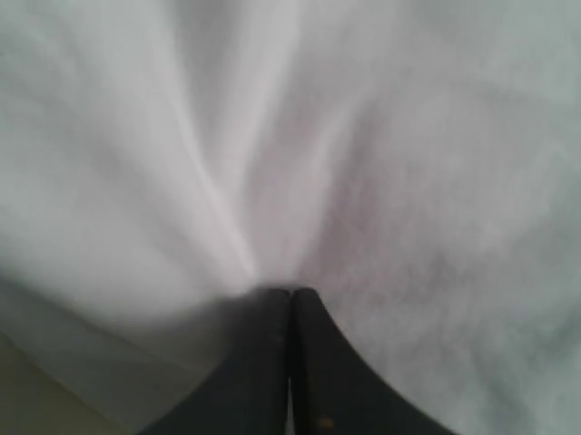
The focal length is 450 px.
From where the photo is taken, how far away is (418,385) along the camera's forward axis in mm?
125

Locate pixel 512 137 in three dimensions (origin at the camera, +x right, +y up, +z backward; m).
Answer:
(0.059, 0.016, -0.118)

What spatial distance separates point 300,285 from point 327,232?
0.053 ft

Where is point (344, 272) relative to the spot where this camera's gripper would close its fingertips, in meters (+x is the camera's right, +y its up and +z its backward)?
(0.014, 0.014, -0.002)

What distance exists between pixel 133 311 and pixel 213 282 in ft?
0.071

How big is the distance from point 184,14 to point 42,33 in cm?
3.6

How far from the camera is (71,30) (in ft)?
0.373

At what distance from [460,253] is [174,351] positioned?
3.19 inches

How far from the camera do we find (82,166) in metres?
0.117

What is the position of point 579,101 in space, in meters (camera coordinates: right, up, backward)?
(0.077, 0.026, -0.119)

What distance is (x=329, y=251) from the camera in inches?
4.75

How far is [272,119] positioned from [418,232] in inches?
1.94

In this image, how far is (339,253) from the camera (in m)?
0.121

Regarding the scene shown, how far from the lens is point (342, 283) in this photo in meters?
0.122

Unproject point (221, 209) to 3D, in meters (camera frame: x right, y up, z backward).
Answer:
(-0.018, -0.003, -0.120)

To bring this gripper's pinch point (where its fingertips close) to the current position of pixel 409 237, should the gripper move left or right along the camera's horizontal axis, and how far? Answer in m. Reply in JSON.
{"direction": "right", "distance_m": 0.031}

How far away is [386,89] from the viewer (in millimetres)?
117

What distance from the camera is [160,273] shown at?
118 mm

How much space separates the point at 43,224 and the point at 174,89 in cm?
4.8

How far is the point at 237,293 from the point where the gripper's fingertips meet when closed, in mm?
18

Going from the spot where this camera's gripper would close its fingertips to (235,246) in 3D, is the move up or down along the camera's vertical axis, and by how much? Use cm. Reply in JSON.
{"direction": "up", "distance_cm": 2.1}

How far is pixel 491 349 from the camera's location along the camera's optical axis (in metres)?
0.124
